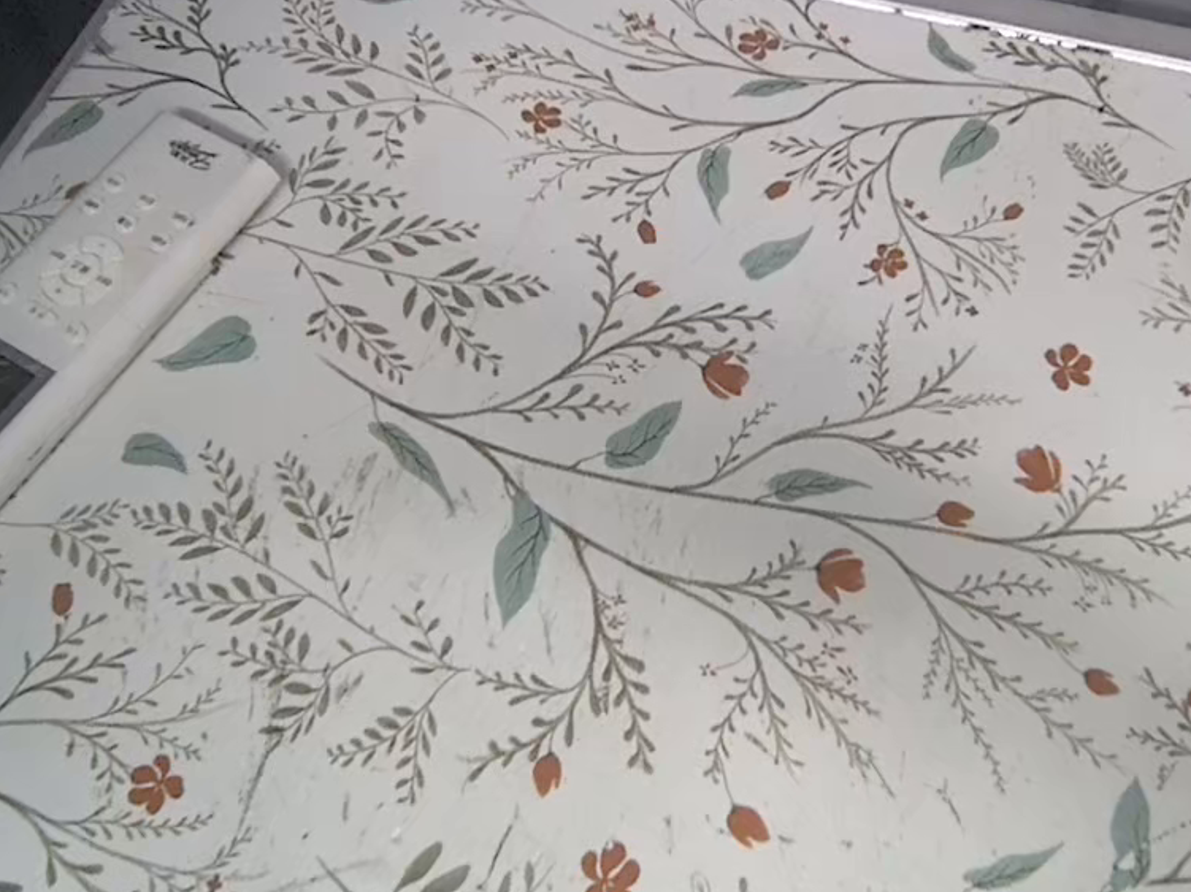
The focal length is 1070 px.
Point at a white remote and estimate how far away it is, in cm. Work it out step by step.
Pixel: (2, 379)
Endpoints: (1, 271), (118, 374)
Size in the image = √((118 − 1)² + (374 − 271)²) = 156 px
Real size ≈ 5.3 cm
Distance from the camera = focal length × real size ÷ size in the image = 1070 × 5.3 ÷ 156 = 36.4 cm
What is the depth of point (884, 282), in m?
0.38
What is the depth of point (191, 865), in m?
0.28
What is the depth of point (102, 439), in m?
0.34
